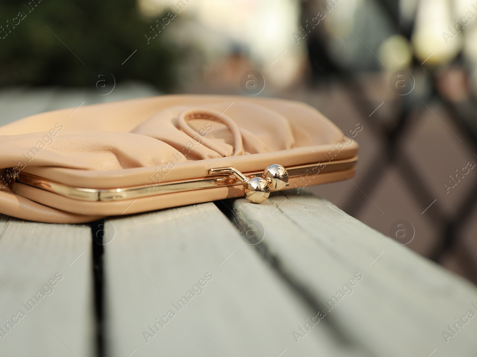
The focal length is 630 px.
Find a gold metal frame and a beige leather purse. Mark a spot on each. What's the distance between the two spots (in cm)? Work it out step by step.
Gold metal frame: pixel (176, 185), depth ≈ 37.3 cm
Beige leather purse: pixel (150, 158), depth ≈ 38.0 cm
Difference across the image ≈ 2.2 cm
Depth difference = 38.0 - 37.3 = 0.7 cm
Distance = √(difference across the image² + depth difference²) = √(2.2² + 0.7²) = 2.3 cm
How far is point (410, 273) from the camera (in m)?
0.30
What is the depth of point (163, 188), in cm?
37.0
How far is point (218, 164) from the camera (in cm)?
38.0
